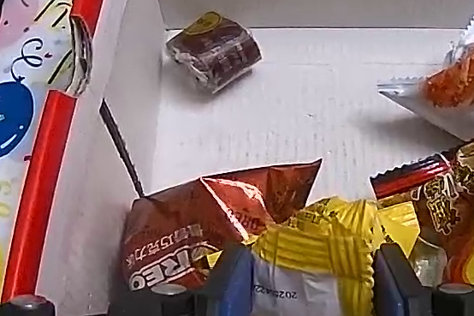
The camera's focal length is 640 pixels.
Considering only width, is the brown round snack too wide to pass between fingers opened to 6 cm? (yes/no) -> no
Across the image, toward the brown round snack, which way does the yellow packet located at <319, 271> need to go? Left or right? -> left
Judging by depth from the camera, is the yellow packet located at <319, 271> farther or closer than the brown round snack? -> closer
To get the brown Oreo packet located at <182, 229> onto the brown round snack, is the required image direction down or up? -> up
To get the brown Oreo packet located at <182, 229> over to the yellow packet located at <319, 271>, would it have to go right or left in the image? -> right
